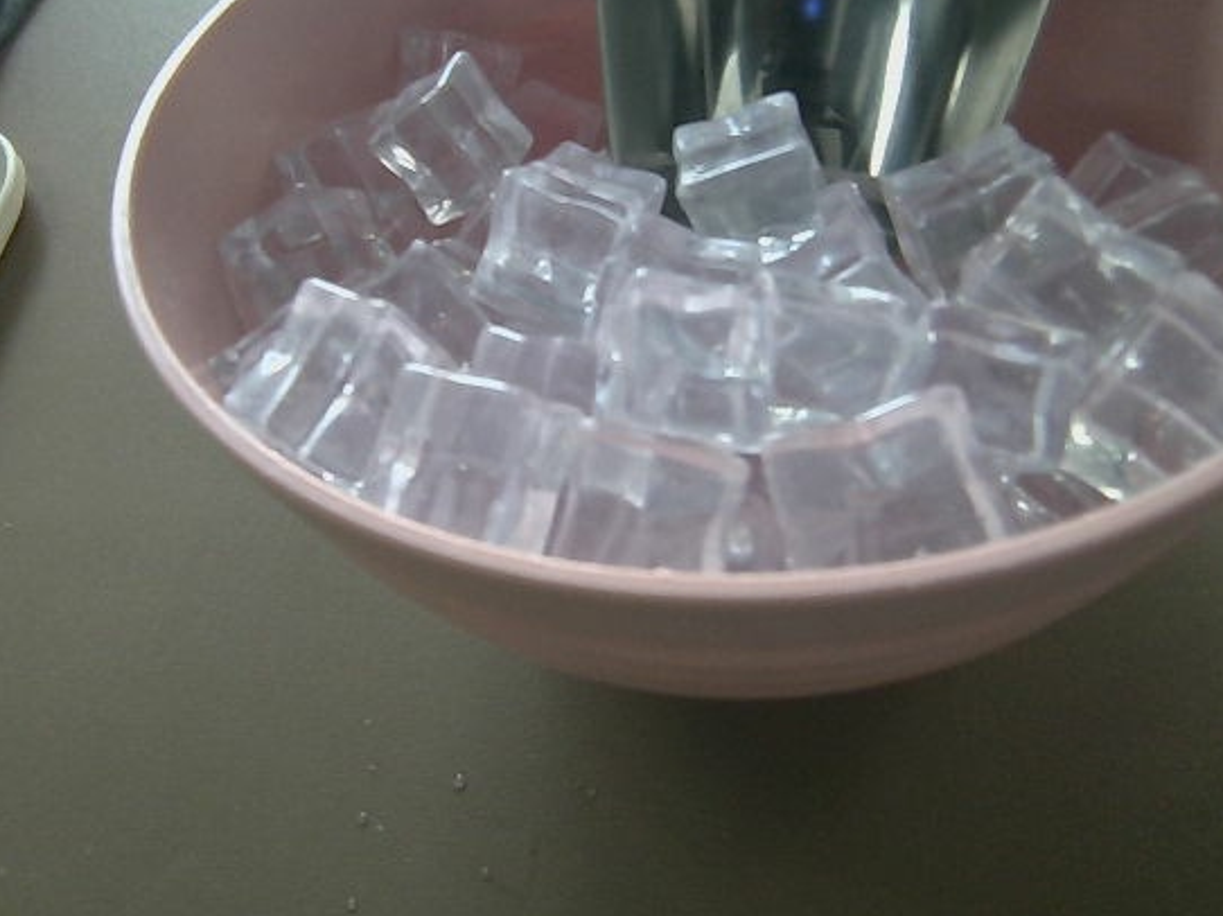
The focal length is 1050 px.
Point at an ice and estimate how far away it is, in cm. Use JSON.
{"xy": [472, 450], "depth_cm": 18.6}
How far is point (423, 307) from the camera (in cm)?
21.3
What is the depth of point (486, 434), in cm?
18.7
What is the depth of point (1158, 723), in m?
0.200
